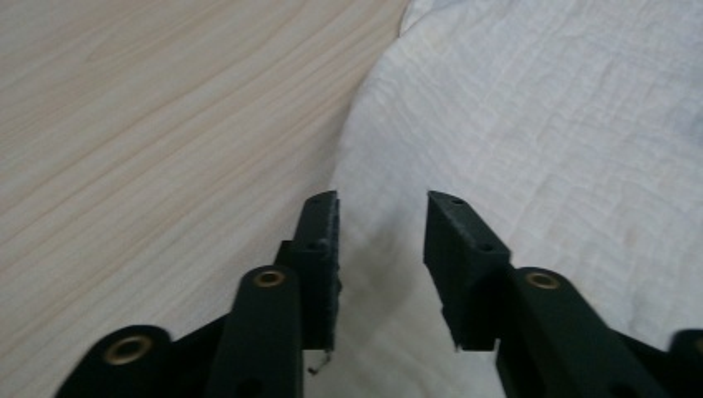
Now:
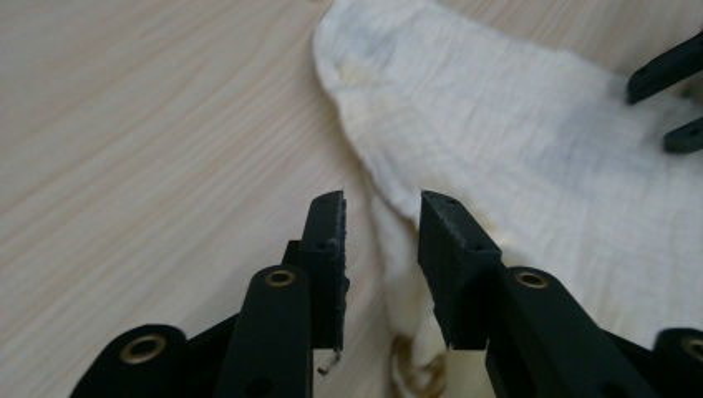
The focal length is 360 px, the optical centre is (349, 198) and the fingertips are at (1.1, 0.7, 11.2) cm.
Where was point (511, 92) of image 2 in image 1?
[656, 46]
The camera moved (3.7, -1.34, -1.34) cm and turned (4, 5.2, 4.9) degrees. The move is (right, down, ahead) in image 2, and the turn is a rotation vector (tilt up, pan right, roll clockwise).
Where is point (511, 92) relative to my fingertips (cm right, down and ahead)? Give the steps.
Same point in image 1: (656, 46)
Lens distortion: small
With the camera's turn undone = (656, 46) rotated by (-4, -5.2, -4.9) degrees = (585, 62)
Disparity in x = 585 − 511 = 74 px
Pixels from centre = 585 − 349 = 236 px
Depth = (focal length × move right − pixels from centre × move ahead) / disparity = (360 × 3.7 − 236 × (-1.34)) / 74 = (1332 − (-316.24)) / 74 = 1648.24 / 74 = 22.3 cm
Right of the camera = (x − centre x) × depth / focal length = (511 − 349) × 22.3 / 360 = 10.0 cm
Down from the camera = (y − centre y) × depth / focal length = (92 − 198) × 22.3 / 360 = -6.6 cm
Offset = (right, down, depth) − fingertips = (10.0, -6.6, 22.3) − (1.1, 0.7, 11.2) = (8.9, -7.3, 11.1) cm
Between the fingers? no
